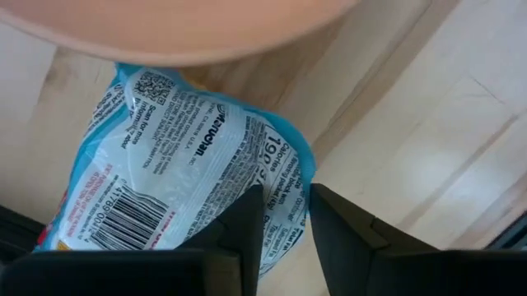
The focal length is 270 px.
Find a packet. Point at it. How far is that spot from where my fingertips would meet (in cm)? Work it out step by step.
Where the fingertips would meet: pixel (289, 197), depth ~ 11.0 cm
Packet: pixel (179, 146), depth ~ 10.3 cm
Forward = object depth - fingertip depth = 10.3 - 11.0 = -0.7 cm
Right of the fingertips ~ -4.3 cm
Down from the fingertips ~ -2.1 cm
Straight-line distance = sqrt(forward**2 + right**2 + down**2) = sqrt((-0.7)**2 + (-4.3)**2 + (-2.1)**2) = 4.8 cm
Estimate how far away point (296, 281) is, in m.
0.185
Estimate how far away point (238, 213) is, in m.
0.077
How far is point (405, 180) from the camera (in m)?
0.162
